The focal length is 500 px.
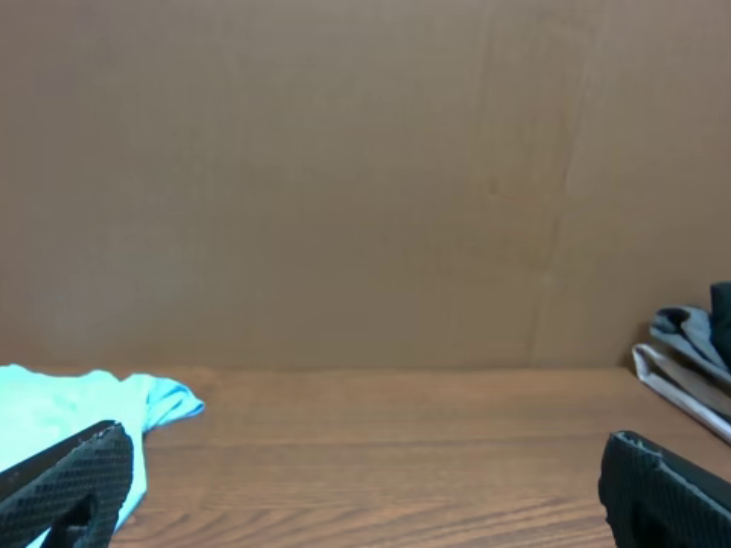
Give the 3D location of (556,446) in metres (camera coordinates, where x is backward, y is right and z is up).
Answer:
(-0.527, 0.206, -0.186)

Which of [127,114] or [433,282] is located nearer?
[127,114]

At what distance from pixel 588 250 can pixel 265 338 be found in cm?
44.7

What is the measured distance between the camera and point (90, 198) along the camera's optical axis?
54.0 centimetres

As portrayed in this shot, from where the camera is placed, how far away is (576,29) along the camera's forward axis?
0.564 meters

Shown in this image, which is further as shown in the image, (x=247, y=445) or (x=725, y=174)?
(x=725, y=174)

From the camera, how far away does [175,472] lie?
0.441m

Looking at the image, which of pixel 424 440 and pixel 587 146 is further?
pixel 587 146

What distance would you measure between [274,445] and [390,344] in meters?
0.224

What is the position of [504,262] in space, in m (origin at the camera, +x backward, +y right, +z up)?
(-0.652, 0.184, 0.015)

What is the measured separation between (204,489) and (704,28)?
75.5cm

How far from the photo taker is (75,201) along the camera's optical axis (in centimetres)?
53.8

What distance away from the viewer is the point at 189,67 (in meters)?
0.507

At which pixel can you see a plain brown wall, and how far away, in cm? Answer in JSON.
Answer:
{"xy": [340, 183], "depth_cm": 57.6}

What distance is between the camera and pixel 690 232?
688 mm

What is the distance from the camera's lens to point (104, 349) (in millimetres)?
605

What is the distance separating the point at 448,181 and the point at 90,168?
400mm

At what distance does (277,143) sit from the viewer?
0.548m
